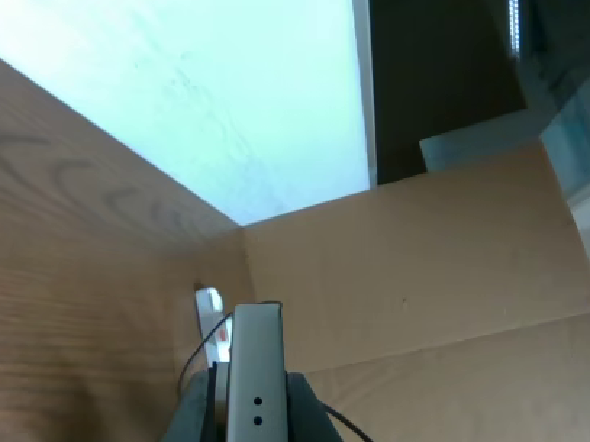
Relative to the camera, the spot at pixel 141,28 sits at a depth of forty-six centimetres.
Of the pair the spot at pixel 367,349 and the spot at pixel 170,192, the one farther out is the spot at pixel 367,349.
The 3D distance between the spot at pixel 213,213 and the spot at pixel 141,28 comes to sixty-three centimetres.
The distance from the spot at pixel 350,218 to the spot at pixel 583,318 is fifty-six centimetres.
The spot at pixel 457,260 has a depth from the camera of one hundred fourteen centimetres.
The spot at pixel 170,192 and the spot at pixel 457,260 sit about sixty-nine centimetres from each other.
